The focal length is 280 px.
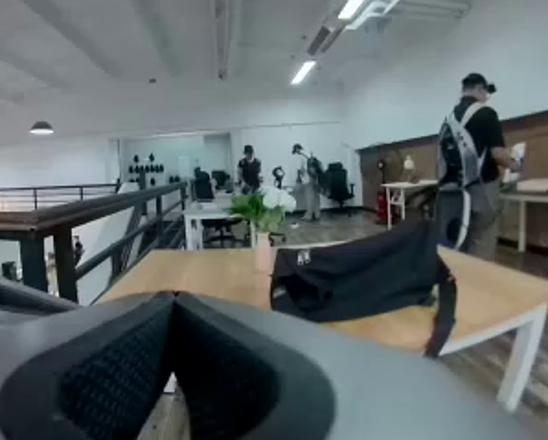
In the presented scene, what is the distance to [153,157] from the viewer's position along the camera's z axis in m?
4.840

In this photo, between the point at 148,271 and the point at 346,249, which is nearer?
the point at 346,249

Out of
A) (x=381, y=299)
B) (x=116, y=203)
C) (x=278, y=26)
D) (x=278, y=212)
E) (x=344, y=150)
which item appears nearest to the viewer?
(x=381, y=299)

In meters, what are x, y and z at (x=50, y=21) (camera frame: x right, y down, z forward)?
(-2.825, -2.634, 2.259)

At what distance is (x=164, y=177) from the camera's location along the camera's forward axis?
4.939 metres

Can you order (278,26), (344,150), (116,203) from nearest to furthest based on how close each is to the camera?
(116,203), (278,26), (344,150)

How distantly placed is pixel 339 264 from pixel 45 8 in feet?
14.100

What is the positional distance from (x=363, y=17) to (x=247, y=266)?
131.96 inches

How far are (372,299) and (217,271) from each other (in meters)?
0.514

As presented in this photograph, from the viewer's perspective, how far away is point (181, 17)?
10.668 ft

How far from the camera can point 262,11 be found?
11.375ft

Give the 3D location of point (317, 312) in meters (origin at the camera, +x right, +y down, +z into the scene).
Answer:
(0.098, 0.198, 0.636)

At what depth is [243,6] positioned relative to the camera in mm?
3238

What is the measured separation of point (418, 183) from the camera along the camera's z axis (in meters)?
3.980

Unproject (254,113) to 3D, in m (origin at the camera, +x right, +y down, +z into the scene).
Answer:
(-0.305, -2.087, 5.307)

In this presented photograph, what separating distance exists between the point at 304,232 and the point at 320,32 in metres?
3.057

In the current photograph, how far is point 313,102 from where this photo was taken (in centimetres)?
567.6

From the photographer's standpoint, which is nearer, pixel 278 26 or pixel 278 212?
pixel 278 212

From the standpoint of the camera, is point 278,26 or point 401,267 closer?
point 401,267

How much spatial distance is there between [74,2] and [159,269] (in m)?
3.836

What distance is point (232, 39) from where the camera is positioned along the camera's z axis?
13.126ft

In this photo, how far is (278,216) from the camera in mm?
969

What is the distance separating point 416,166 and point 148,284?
14.825 feet
